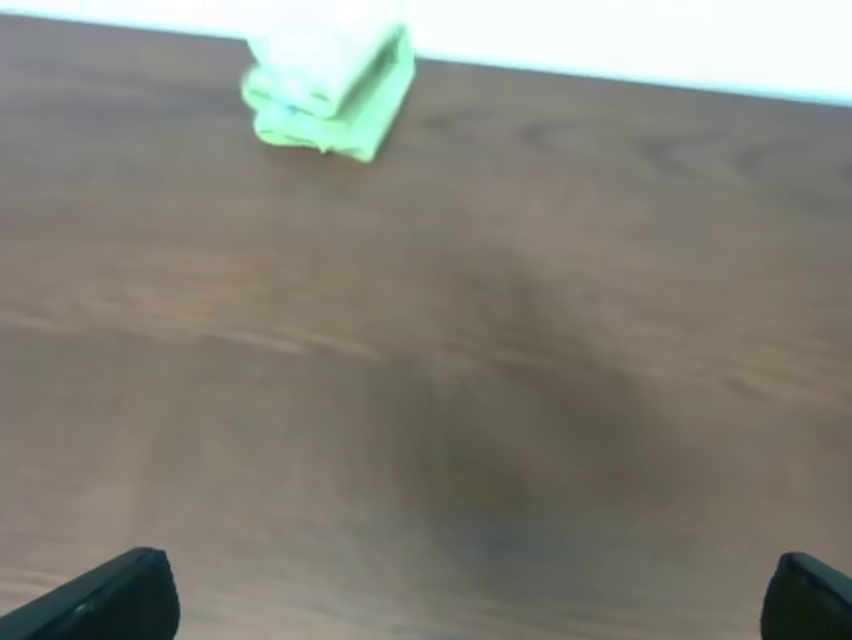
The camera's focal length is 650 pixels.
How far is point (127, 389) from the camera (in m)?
0.437
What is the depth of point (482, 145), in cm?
58.3
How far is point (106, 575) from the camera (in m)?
0.081
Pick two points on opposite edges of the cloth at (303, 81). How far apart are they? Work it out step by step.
Physical span ≈ 15.6 cm
Edge pixels: (244, 81), (413, 81)
Span in the image = 413 - 244 = 169 px
